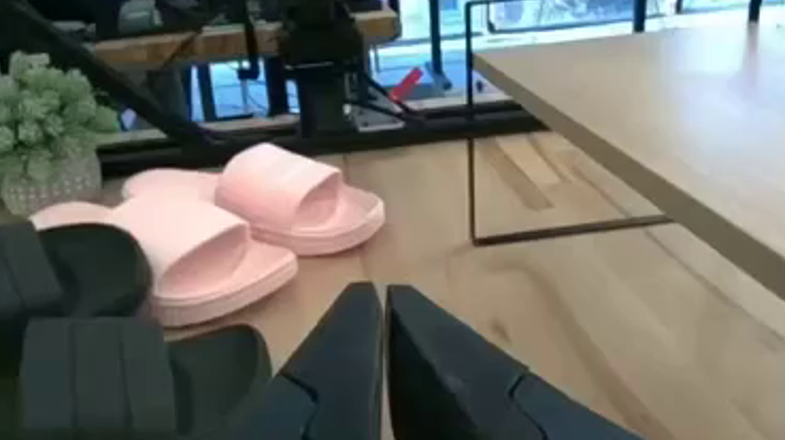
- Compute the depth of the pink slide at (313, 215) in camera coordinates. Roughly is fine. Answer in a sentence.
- The pink slide at (313, 215) is at a depth of 55 cm.
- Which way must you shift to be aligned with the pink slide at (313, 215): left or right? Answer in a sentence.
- With the gripper as reference, the pink slide at (313, 215) sits to the left.
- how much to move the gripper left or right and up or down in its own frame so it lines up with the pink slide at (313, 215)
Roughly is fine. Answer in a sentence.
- To center the pink slide at (313, 215) on the tool axis, the gripper moves 3 cm to the left and 15 cm down.
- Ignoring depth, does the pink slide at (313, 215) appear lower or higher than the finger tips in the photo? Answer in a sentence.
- In the photo, the pink slide at (313, 215) appears higher than the finger tips.
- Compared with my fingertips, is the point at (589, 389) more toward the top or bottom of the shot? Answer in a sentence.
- The point at (589, 389) is closer to the bottom edge than the fingertips.
